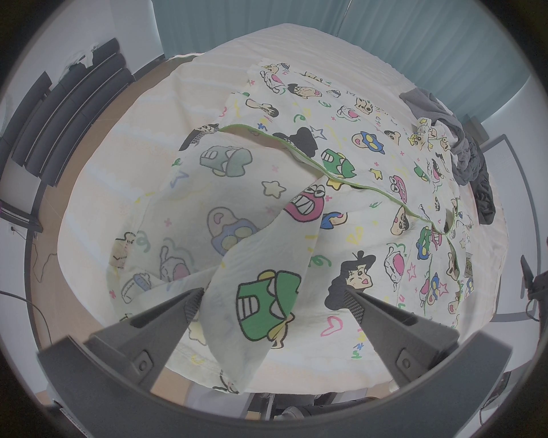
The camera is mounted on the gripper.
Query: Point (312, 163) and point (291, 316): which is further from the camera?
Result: Point (312, 163)
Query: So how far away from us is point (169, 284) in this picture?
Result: ~4.1 in
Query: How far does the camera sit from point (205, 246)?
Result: ~4.6 in
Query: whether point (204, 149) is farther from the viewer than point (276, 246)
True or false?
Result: True
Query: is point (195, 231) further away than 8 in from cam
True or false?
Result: False
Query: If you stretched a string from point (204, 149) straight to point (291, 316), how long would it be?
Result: ~6.8 in
